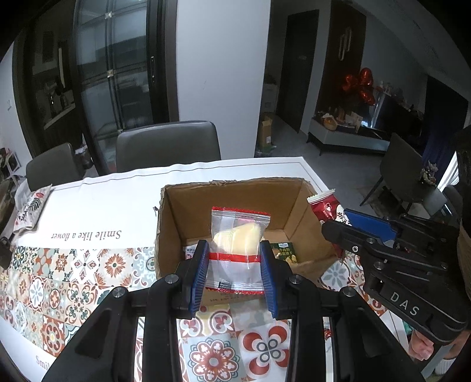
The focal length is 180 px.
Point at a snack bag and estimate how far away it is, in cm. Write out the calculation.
Pixel: (238, 231)
Opposite edges: (234, 293), (241, 209)
Apparent span = √((241 − 234)² + (293 − 209)²) = 84 px
True span ≈ 6.0 cm
Distance from the camera = focal length × true span ÷ apparent span = 180 × 6.0 ÷ 84 = 12.9 cm
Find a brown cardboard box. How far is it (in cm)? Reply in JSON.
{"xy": [184, 222], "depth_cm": 31.4}
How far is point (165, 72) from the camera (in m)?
0.88
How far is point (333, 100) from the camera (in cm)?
191.8
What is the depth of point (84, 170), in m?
1.62
